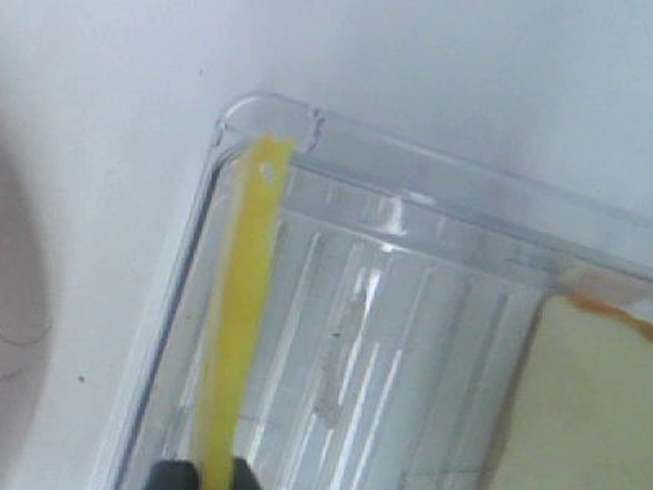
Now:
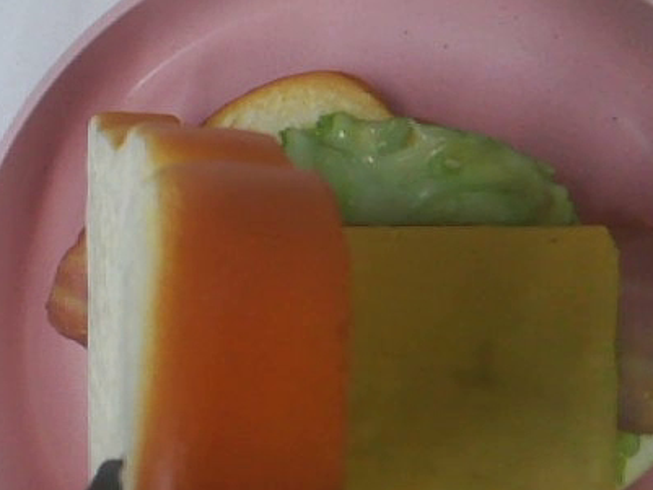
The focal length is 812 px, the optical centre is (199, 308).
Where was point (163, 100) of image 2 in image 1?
out of view
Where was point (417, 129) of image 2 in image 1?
out of view
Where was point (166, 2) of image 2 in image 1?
out of view
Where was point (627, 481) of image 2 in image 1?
out of view
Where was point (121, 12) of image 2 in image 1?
out of view
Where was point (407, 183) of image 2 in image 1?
out of view
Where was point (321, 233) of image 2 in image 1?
out of view
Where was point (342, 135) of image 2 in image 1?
out of view
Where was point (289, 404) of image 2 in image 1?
out of view
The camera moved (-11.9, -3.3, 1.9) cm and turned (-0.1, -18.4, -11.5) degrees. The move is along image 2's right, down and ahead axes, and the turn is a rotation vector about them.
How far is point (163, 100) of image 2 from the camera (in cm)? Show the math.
In image 1: out of view, so can't triangulate
Depth by eye ≈ 21.5 cm
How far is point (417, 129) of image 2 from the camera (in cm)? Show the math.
In image 1: out of view, so can't triangulate
Depth by eye ≈ 18.7 cm
